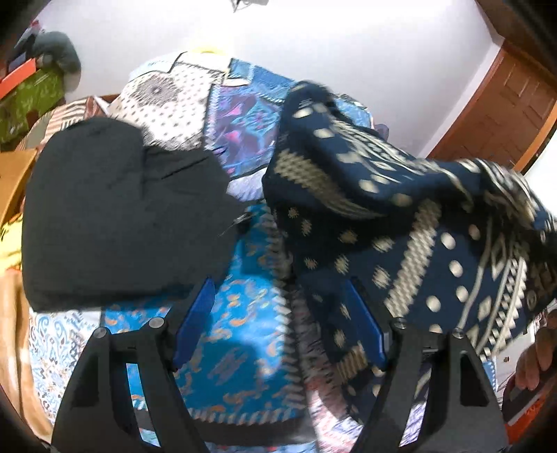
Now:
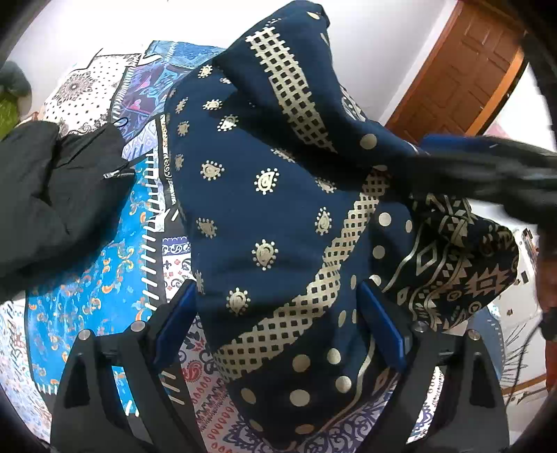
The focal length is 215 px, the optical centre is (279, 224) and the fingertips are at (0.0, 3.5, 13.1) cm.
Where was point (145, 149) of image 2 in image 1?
[260, 195]
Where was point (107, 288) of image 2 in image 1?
[238, 321]
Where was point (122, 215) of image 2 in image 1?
[237, 252]
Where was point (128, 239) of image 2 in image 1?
[256, 280]
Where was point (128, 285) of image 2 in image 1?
[262, 321]
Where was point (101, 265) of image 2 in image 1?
[226, 298]
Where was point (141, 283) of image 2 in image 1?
[275, 321]
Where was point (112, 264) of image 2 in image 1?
[242, 301]
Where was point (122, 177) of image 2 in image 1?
[244, 222]
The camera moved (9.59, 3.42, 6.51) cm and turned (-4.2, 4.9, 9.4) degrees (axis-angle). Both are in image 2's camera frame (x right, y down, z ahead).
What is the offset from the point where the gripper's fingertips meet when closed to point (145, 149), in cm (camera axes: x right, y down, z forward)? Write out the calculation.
Same point in image 1: (260, 195)
Lens distortion: too large to triangulate
Depth ~ 19.2 cm
Right of the camera ~ -14.8 cm
Down from the camera ~ -8.3 cm
Offset = (right, down, depth) - fingertips = (-14.8, -8.3, 19.2) - (0.0, 3.5, 13.1) = (-14.8, -11.8, 6.1) cm
Would closing now pinch that exact spot? no
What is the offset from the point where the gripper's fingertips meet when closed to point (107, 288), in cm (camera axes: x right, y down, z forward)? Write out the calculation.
Same point in image 1: (238, 321)
Lens distortion: too large to triangulate
Depth ~ 12.5 cm
Right of the camera ~ -13.8 cm
Down from the camera ~ 5.1 cm
Offset = (right, down, depth) - fingertips = (-13.8, 5.1, 12.5) - (0.0, 3.5, 13.1) = (-13.8, 1.6, -0.6) cm
Would closing now pinch that exact spot? no
